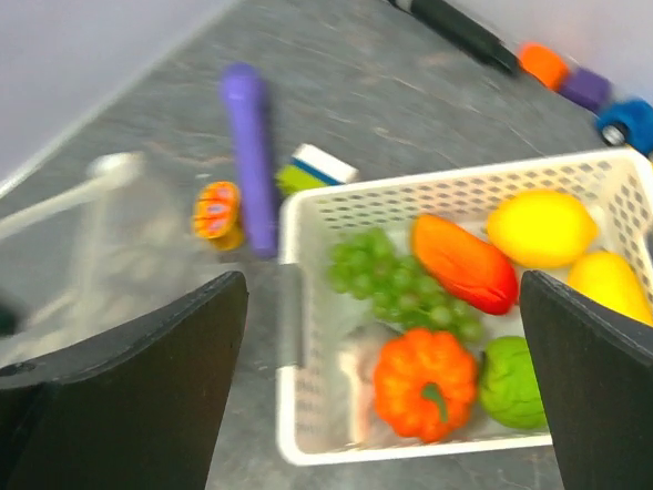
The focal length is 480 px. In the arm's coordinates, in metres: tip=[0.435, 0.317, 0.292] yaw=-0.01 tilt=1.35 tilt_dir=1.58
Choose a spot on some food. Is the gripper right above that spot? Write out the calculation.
Food: pixel (424, 373)
Going straight down, the gripper lands at: (419, 384)
Error right in the image ≈ 0.004 m
Error up in the image ≈ 0.008 m
Image right, in the arm's axes = (cos(yaw), sin(yaw)) = (cos(-0.01), sin(-0.01)) = (1.000, -0.010)
Image up, in the arm's axes = (-sin(yaw), cos(yaw)) = (0.010, 1.000)
Move = error right × image right + error up × image up = 0.004 × (1.000, -0.010) + 0.008 × (0.010, 1.000) = (0.004, 0.008) m
Goal = tip + move = (0.435, 0.317) + (0.004, 0.008) = (0.439, 0.325) m
Distance to move = √(0.004² + 0.008²) = 0.009 m
Lined up (within 0.02 m)? 0.009 < 0.02, so yes
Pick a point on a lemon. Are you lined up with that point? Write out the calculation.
Lemon: pixel (541, 228)
Going straight down, the gripper lands at: (419, 384)
Error right in the image ≈ 0.102 m
Error up in the image ≈ 0.119 m
Image right, in the arm's axes = (cos(yaw), sin(yaw)) = (cos(-0.01), sin(-0.01)) = (1.000, -0.010)
Image up, in the arm's axes = (-sin(yaw), cos(yaw)) = (0.010, 1.000)
Move = error right × image right + error up × image up = 0.102 × (1.000, -0.010) + 0.119 × (0.010, 1.000) = (0.103, 0.118) m
Goal = tip + move = (0.435, 0.317) + (0.103, 0.118) = (0.538, 0.435) m
Distance to move = √(0.103² + 0.118²) = 0.157 m
Lined up (within 0.02 m)? 0.157 ≥ 0.02, so no
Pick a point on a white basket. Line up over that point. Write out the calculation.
White basket: pixel (606, 176)
Going straight down, the gripper lands at: (419, 384)
Error right in the image ≈ 0.162 m
Error up in the image ≈ 0.164 m
Image right, in the arm's axes = (cos(yaw), sin(yaw)) = (cos(-0.01), sin(-0.01)) = (1.000, -0.010)
Image up, in the arm's axes = (-sin(yaw), cos(yaw)) = (0.010, 1.000)
Move = error right × image right + error up × image up = 0.162 × (1.000, -0.010) + 0.164 × (0.010, 1.000) = (0.164, 0.162) m
Goal = tip + move = (0.435, 0.317) + (0.164, 0.162) = (0.599, 0.479) m
Distance to move = √(0.164² + 0.162²) = 0.231 m
Lined up to begin with (within 0.02 m)? 0.231 ≥ 0.02, so no
